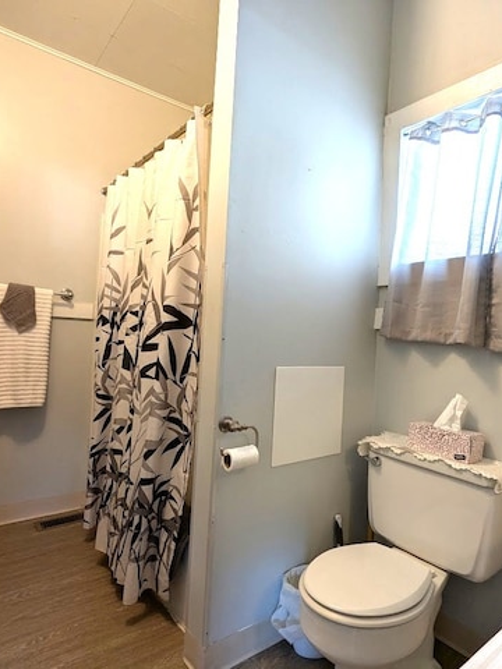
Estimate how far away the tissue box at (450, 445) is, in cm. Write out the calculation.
Edges: (407, 434), (484, 450)
Real span ≈ 26.1 cm
Apparent span = √((484 - 407)² + (450 - 434)²) = 79 px
Focal length ≈ 400 px
Depth = focal length · real span / apparent span = 400 · 26.1 / 79 = 132.2 cm
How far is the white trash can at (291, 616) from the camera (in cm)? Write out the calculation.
Edges: (295, 566), (311, 659)
Real span ≈ 32.7 cm
Apparent span = √((311 - 295)² + (659 - 566)²) = 94 px
Depth = focal length · real span / apparent span = 400 · 32.7 / 94 = 139.1 cm
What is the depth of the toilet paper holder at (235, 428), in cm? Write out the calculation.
Edges: (218, 420), (259, 438)
Real span ≈ 14.3 cm
Apparent span = √((259 - 218)² + (438 - 420)²) = 45 px
Depth = focal length · real span / apparent span = 400 · 14.3 / 45 = 127.1 cm
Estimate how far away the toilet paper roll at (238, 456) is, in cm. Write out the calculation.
Edges: (221, 461), (260, 455)
Real span ≈ 12.2 cm
Apparent span = √((260 - 221)² + (461 - 455)²) = 39 px
Depth = focal length · real span / apparent span = 400 · 12.2 / 39 = 125.1 cm
